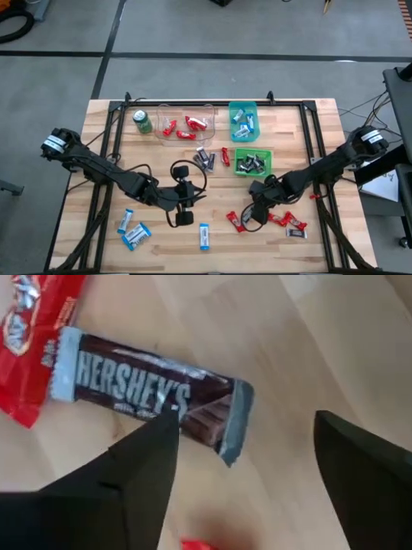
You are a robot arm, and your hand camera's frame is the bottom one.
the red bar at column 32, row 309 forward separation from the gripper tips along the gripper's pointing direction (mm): 32
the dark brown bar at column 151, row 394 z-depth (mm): 124
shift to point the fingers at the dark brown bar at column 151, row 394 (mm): left 39 / up 5
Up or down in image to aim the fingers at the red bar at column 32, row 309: up
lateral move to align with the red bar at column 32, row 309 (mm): left 89
